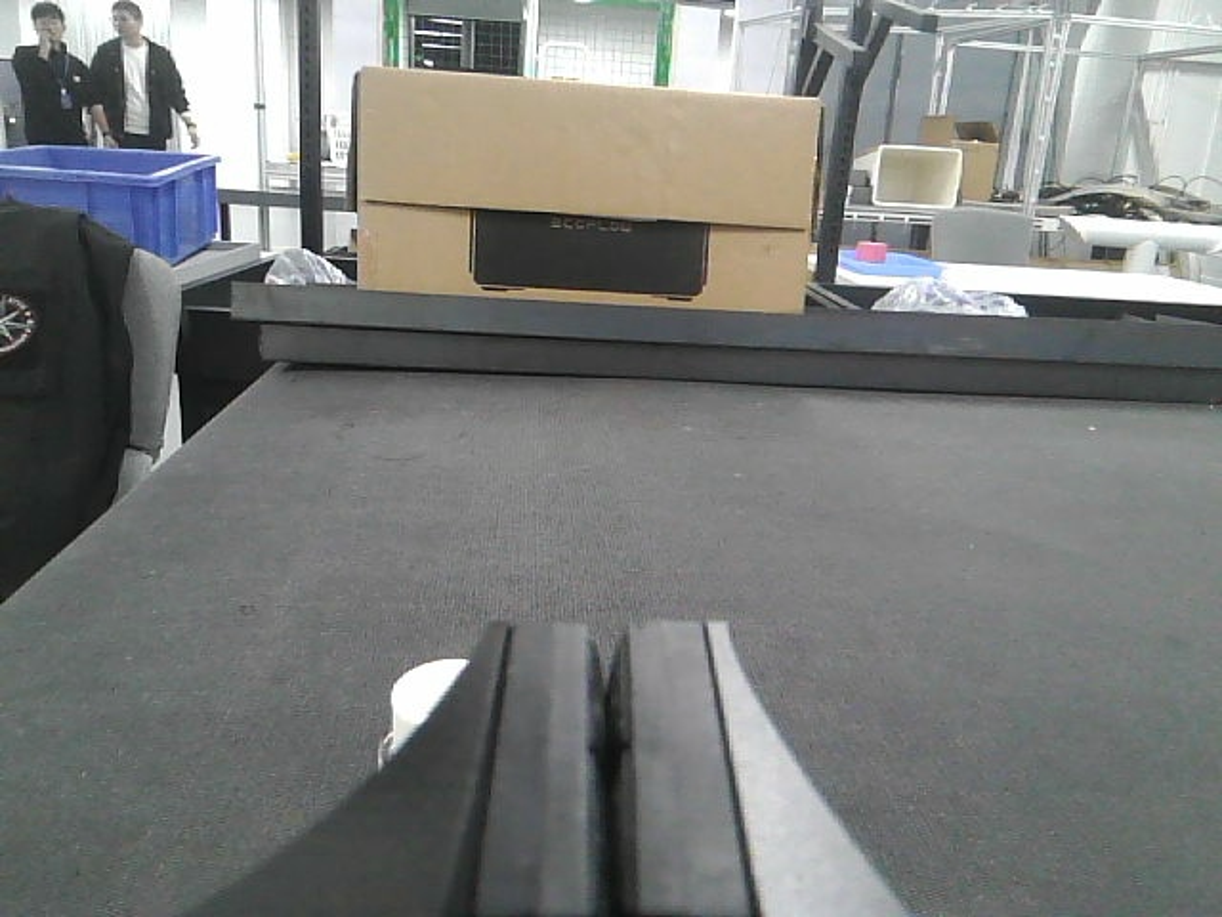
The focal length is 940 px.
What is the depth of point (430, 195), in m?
0.98
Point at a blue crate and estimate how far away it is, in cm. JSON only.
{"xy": [104, 190], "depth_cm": 118.4}
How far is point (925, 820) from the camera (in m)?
0.35
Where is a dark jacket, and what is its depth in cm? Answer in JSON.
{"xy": [60, 383], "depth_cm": 95.6}
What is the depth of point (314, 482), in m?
0.65
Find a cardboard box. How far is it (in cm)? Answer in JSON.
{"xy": [583, 182], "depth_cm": 98.0}
